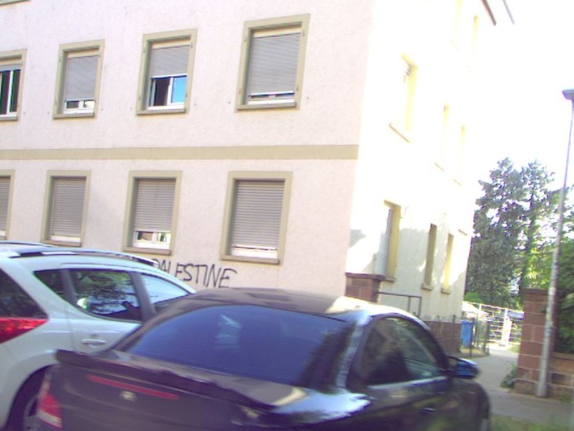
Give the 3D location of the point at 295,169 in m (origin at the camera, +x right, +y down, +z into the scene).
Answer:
(0.15, -0.86, 13.40)

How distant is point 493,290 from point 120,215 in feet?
161

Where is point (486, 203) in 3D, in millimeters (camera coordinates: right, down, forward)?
(17941, -870, 62106)

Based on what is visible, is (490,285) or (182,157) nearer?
(182,157)

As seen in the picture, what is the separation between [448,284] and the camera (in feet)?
63.2

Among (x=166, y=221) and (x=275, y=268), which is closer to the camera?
(x=275, y=268)

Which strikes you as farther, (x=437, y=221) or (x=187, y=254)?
(x=437, y=221)

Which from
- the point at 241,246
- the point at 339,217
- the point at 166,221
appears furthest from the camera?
the point at 166,221

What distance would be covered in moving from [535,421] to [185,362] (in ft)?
21.7

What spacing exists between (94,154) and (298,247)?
5933mm

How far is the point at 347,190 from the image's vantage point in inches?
504

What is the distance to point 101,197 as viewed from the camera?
51.6 ft

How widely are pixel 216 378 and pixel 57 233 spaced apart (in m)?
14.5

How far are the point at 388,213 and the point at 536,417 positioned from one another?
664 cm

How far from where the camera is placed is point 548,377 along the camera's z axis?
416 inches

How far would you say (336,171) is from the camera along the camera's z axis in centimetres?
1295

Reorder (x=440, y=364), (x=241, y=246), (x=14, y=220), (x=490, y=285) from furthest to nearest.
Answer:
(x=490, y=285) > (x=14, y=220) > (x=241, y=246) > (x=440, y=364)

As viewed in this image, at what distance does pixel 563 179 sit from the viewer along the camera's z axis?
35.3ft

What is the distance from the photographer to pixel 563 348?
10807 mm

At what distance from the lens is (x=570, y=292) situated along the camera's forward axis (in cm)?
1118

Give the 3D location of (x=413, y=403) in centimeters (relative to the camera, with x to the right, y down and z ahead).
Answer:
(69, 99, 361)

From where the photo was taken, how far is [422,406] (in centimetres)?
366

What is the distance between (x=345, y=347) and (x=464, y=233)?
1749cm
